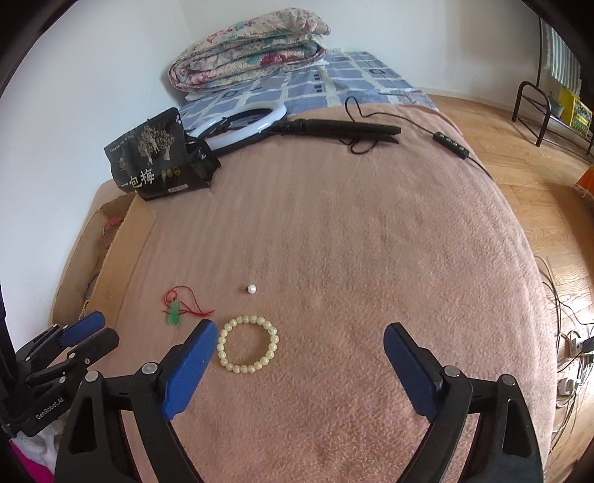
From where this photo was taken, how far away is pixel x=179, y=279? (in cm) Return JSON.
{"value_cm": 26.0}
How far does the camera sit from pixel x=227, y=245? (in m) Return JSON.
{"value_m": 0.270}
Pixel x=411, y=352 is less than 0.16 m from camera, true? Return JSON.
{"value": true}
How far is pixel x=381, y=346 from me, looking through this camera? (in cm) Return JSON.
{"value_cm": 17.6}
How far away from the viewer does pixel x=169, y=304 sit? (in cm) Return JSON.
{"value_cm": 24.4}
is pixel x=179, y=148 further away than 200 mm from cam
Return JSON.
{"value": true}
